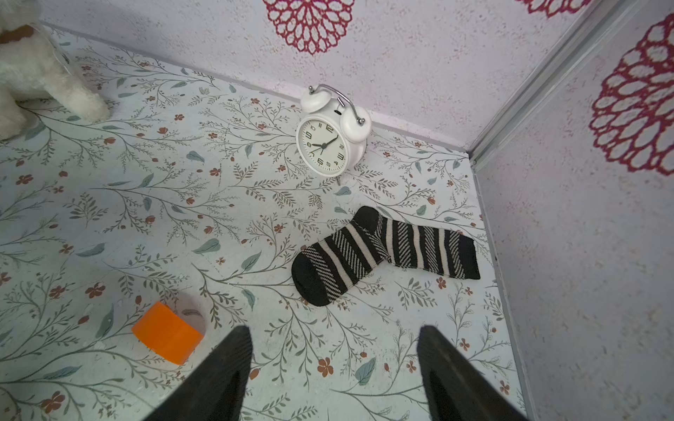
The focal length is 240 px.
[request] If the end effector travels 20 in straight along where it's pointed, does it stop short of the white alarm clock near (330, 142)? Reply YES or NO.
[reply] NO
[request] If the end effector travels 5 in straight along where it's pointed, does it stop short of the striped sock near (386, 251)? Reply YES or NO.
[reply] YES
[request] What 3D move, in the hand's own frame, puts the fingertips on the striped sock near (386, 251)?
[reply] Move the gripper 79 mm to the right, 137 mm down and 239 mm forward.
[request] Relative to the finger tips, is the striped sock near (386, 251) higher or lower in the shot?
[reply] The striped sock near (386, 251) is higher in the shot.
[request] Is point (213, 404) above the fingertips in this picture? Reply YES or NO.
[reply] NO.
